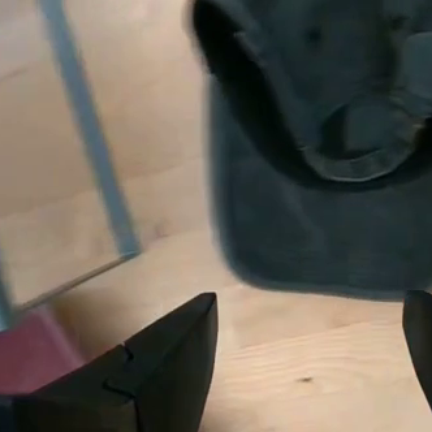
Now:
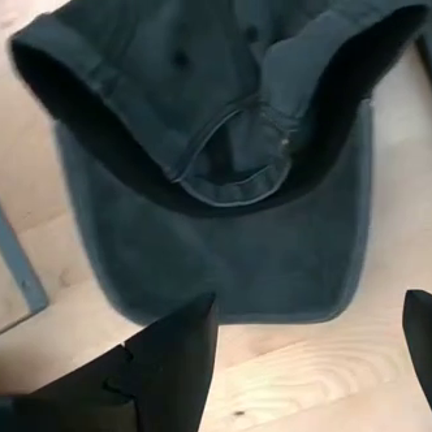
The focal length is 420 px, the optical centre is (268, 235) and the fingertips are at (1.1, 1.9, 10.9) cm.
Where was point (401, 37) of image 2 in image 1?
out of view
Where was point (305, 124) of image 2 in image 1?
out of view
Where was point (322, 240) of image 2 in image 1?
[422, 224]
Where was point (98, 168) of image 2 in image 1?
[234, 127]
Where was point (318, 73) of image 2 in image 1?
out of view
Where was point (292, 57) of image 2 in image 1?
out of view
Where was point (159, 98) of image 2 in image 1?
[293, 69]
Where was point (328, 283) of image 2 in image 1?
[420, 265]
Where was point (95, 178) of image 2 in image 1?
[229, 136]
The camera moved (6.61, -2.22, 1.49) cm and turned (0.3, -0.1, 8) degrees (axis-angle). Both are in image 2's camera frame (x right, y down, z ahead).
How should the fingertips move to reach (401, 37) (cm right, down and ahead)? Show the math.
Same point in image 1: out of view, so can't triangulate
Depth ≈ 20.3 cm
Right of the camera = (x − centre x) × depth / focal length = (401 − 268) × 20.3 / 420 = 6.4 cm
Down from the camera = (y − centre y) × depth / focal length = (37 − 235) × 20.3 / 420 = -9.6 cm
Offset = (right, down, depth) − fingertips = (6.4, -9.6, 20.3) − (1.1, 1.9, 10.9) = (5.3, -11.5, 9.4) cm
If I closed now, would that point be between the fingertips? no
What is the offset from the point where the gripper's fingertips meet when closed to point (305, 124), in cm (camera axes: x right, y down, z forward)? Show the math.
Same point in image 1: out of view, so can't triangulate
Depth ≈ 22.5 cm
Right of the camera = (x − centre x) × depth / focal length = (305 − 268) × 22.5 / 420 = 2.0 cm
Down from the camera = (y − centre y) × depth / focal length = (124 − 235) × 22.5 / 420 = -5.9 cm
Offset = (right, down, depth) − fingertips = (2.0, -5.9, 22.5) − (1.1, 1.9, 10.9) = (0.9, -7.8, 11.6) cm
If I closed now, would that point be between the fingertips? no
